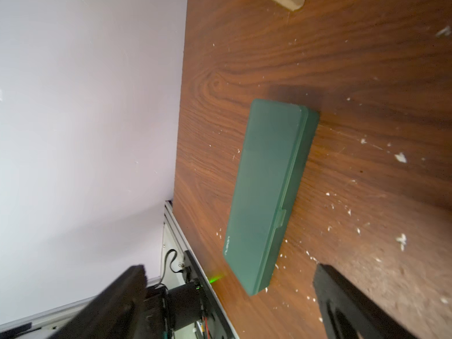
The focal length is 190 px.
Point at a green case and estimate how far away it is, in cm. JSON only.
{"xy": [281, 126], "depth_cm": 17.4}
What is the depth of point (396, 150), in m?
0.125
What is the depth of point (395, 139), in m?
0.125
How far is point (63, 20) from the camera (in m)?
0.383
